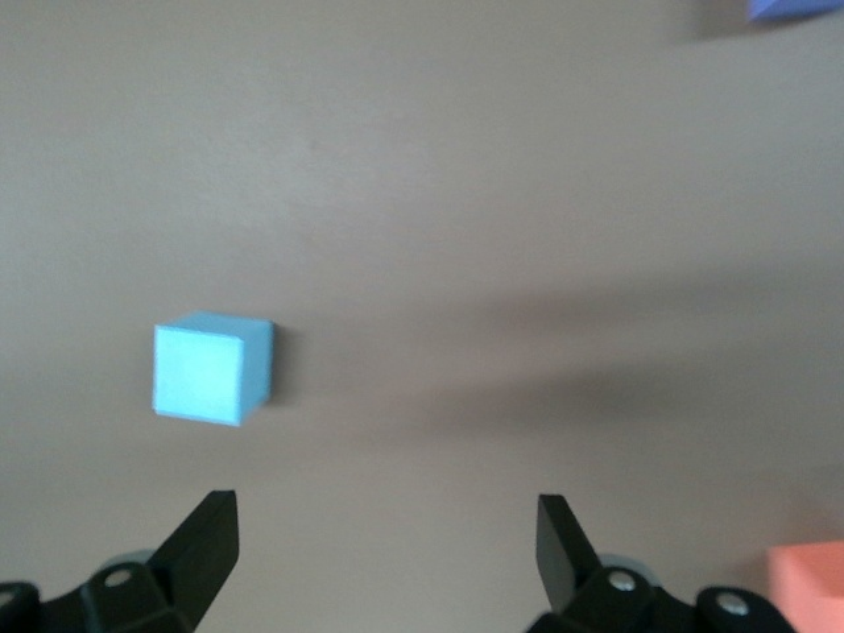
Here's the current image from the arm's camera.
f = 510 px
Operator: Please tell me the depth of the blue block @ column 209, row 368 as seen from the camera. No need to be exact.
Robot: The camera is 338 millimeters from the blue block @ column 209, row 368.
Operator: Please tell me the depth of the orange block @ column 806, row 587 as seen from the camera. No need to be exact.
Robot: The camera is 377 millimeters from the orange block @ column 806, row 587.
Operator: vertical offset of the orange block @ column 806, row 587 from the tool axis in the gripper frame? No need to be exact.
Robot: Go 164 millimeters down.
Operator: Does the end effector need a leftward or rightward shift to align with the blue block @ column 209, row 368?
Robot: Left, judging by the image.
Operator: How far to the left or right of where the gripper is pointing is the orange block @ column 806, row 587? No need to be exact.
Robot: Close to 296 millimeters right.
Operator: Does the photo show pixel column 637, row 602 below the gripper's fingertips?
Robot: Yes.
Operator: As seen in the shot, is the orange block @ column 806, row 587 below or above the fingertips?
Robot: The orange block @ column 806, row 587 appears below the fingertips in the shot.
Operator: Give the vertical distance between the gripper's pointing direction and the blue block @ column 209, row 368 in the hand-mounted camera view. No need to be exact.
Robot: Move 6 millimeters up.
